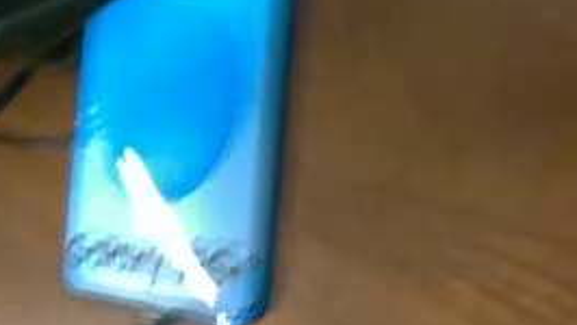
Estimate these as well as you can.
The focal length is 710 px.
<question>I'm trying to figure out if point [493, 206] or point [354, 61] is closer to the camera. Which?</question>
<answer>point [493, 206]</answer>
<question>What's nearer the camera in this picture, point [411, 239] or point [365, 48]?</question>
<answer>point [411, 239]</answer>
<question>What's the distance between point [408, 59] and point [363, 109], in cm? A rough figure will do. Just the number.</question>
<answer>4</answer>
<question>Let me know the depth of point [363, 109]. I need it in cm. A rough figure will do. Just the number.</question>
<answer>48</answer>
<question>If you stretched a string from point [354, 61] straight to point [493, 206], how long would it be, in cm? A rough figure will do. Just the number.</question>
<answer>15</answer>
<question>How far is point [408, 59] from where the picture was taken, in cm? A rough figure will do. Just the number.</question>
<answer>47</answer>
